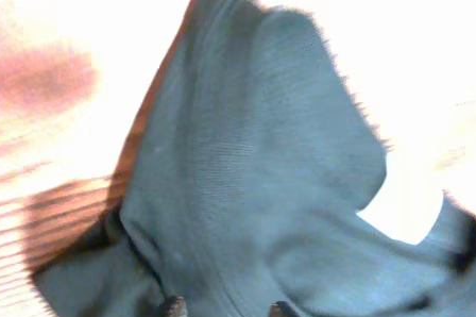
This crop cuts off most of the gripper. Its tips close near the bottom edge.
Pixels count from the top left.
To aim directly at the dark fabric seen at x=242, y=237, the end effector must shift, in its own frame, down.
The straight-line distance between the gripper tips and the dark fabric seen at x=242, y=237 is 7.6 cm.
